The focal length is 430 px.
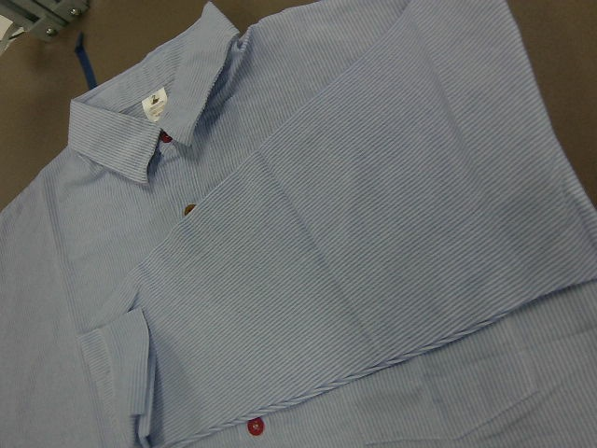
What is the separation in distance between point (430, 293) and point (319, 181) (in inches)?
4.27

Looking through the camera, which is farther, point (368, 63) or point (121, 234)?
point (121, 234)

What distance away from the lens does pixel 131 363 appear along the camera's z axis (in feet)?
1.10

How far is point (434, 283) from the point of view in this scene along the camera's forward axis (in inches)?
10.81

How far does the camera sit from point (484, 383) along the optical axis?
0.850 feet

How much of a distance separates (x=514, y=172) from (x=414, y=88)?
0.284 ft

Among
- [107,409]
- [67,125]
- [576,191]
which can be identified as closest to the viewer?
[576,191]

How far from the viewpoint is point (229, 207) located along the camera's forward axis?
33.6 cm

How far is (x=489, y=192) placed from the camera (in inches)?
10.47

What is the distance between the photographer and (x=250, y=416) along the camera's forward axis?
302 millimetres

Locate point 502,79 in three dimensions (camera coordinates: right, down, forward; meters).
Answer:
(0.124, -0.087, 0.264)

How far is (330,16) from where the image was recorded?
1.077ft

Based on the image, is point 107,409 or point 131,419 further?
point 107,409

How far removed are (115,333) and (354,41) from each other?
0.30 metres

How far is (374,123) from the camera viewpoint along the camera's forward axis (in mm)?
303

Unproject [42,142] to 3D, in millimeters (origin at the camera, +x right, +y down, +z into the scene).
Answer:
(-252, -79, 422)

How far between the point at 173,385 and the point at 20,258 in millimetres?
211

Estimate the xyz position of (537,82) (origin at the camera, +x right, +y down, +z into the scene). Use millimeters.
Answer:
(151, -89, 272)

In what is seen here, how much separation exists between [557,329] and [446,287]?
6.5 centimetres

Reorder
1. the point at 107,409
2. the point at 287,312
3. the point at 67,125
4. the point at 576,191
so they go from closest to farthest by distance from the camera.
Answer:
the point at 576,191
the point at 287,312
the point at 107,409
the point at 67,125

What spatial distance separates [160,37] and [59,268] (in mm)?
229

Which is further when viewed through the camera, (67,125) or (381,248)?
(67,125)

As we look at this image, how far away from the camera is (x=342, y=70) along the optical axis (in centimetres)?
32.0
